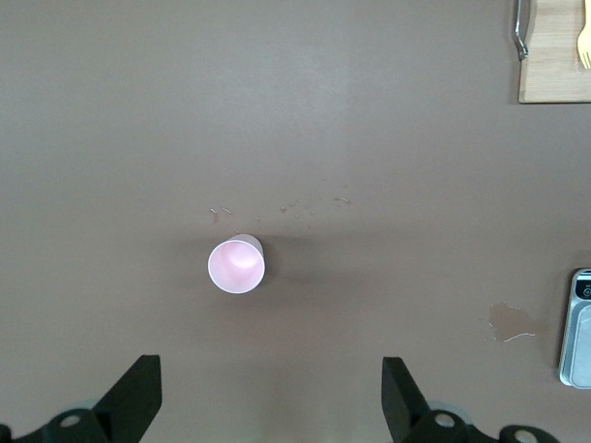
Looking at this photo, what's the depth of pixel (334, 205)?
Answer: 0.576 m
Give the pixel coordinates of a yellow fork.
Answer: (588, 31)
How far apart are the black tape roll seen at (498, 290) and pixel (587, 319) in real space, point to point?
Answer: No black tape roll in view
